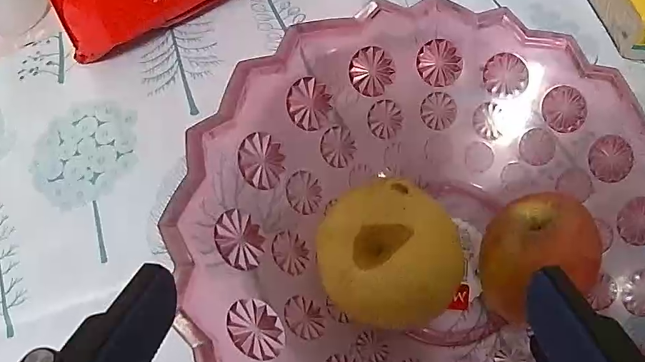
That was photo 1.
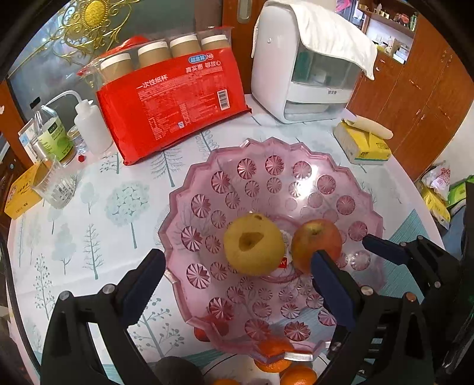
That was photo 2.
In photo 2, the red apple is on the right.
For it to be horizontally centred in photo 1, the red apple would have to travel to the left.
